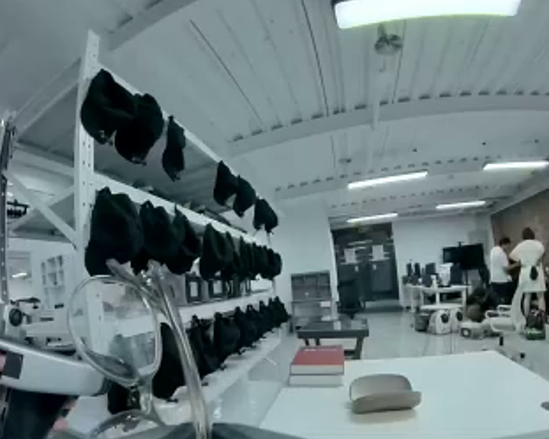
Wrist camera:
How far back from the lens is the case seen at (x=385, y=395)? Reply in plain English. Answer: It's 0.52 metres away.
What's the range from the camera to the spot at pixel (x=228, y=60)? Reply in plain English. Answer: 2.15 metres from the camera.
Which would the camera see as farther away: the spot at pixel (x=242, y=119) or the spot at pixel (x=309, y=230)? Reply in plain English. Answer: I'd go with the spot at pixel (x=309, y=230).
How far away from the viewer does the spot at pixel (x=244, y=80) sit? Reply in plain English. Answer: About 2.41 metres.
